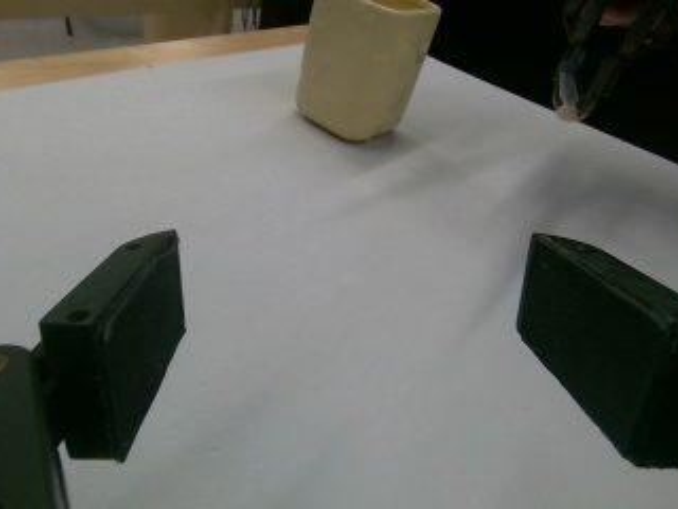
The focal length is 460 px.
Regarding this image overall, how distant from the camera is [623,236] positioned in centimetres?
39.5

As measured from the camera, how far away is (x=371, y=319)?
0.254 m

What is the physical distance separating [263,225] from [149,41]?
2114 mm

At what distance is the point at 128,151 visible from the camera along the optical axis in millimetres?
312

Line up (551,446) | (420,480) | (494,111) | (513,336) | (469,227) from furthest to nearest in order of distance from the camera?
(494,111) → (469,227) → (513,336) → (551,446) → (420,480)

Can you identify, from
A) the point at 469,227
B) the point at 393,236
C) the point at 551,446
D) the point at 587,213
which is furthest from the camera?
the point at 587,213

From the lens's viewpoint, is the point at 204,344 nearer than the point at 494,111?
Yes

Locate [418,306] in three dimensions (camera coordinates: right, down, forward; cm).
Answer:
(4.5, 3.0, 27.1)

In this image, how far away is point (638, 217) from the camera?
1.404 ft

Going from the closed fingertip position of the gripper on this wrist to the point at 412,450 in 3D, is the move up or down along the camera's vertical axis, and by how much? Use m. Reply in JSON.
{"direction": "down", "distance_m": 0.078}

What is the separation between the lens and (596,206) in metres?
0.422

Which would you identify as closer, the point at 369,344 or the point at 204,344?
the point at 204,344

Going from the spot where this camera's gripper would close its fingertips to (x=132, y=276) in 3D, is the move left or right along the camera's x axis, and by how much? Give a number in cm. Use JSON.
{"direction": "left", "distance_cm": 3.9}

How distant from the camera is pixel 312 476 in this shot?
0.181 m

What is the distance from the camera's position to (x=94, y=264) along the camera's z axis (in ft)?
0.754

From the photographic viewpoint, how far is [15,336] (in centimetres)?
18.7

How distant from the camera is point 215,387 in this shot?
0.648ft

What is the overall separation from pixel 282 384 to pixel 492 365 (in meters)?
0.116

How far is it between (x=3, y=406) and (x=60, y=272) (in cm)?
19.3

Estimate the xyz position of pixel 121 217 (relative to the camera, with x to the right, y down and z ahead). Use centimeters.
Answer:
(-12.9, -2.2, 26.2)

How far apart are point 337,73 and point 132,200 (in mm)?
194

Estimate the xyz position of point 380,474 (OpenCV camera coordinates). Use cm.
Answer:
(1.7, 9.0, 19.0)

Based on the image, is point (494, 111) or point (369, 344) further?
point (494, 111)

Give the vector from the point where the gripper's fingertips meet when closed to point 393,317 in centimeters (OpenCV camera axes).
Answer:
(2.8, 2.8, 14.6)

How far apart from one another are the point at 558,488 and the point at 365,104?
0.952 feet

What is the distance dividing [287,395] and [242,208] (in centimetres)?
13.7

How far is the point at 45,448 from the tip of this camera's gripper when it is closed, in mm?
75
